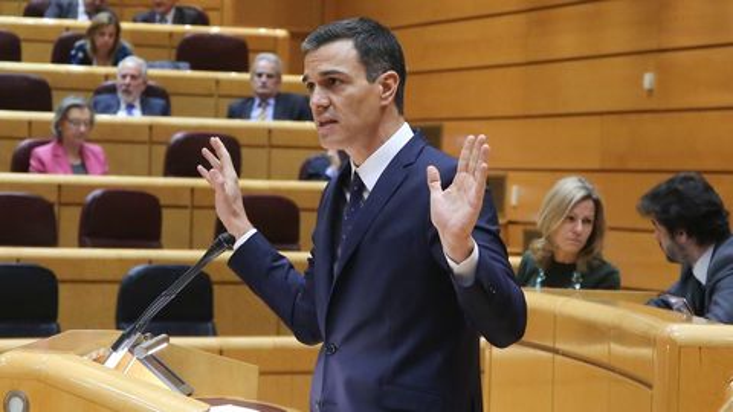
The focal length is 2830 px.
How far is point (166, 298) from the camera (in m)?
3.143
